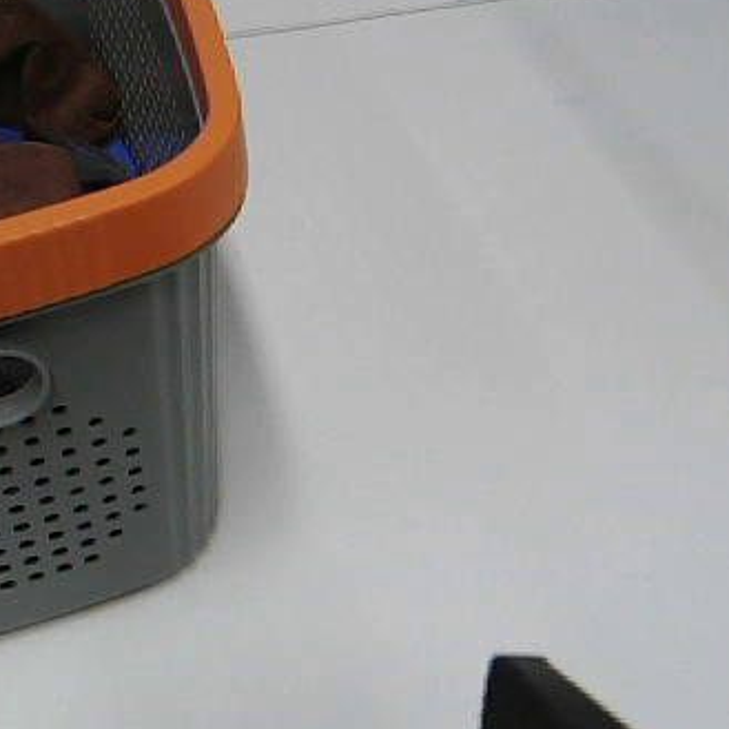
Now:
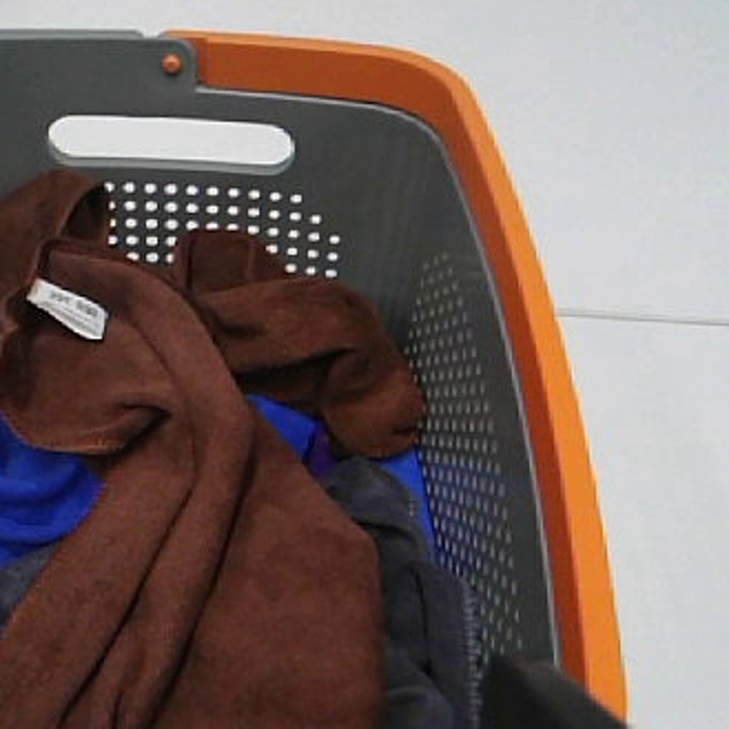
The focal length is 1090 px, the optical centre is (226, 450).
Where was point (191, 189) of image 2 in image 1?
out of view
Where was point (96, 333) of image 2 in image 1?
out of view
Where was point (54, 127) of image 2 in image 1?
out of view
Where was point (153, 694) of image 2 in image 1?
out of view
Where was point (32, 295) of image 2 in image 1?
out of view
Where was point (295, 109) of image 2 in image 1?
out of view
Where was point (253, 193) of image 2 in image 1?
out of view
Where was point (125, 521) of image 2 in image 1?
out of view
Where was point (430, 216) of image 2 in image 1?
out of view
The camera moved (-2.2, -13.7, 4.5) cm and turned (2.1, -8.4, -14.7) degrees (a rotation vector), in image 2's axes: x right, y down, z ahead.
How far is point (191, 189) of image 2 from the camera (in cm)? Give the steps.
Match in image 1: out of view, so can't triangulate
Depth by eye ≈ 53.8 cm
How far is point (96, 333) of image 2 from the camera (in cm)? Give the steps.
Match in image 1: out of view, so can't triangulate
Depth by eye ≈ 45.5 cm
